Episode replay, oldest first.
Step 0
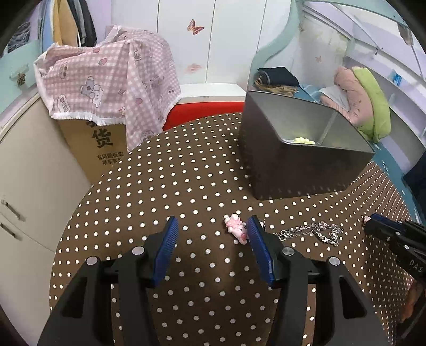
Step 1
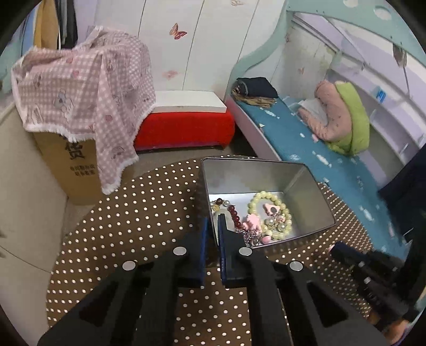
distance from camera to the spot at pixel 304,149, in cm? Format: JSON {"value_cm": 94.4}
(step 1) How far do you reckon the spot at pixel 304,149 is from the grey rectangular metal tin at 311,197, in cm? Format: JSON {"value_cm": 91.3}
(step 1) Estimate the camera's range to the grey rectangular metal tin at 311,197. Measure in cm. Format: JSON {"value_cm": 18.6}
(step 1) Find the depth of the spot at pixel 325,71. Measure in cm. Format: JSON {"value_cm": 127.6}
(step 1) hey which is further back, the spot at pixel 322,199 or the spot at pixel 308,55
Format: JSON {"value": "spot at pixel 308,55"}
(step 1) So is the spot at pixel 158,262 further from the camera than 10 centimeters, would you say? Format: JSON {"value": false}
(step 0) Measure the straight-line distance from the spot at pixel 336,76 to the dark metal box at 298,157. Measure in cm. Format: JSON {"value_cm": 161.5}
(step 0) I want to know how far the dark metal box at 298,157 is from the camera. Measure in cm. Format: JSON {"value_cm": 11.0}
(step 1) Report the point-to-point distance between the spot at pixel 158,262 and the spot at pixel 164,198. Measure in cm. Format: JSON {"value_cm": 13.7}
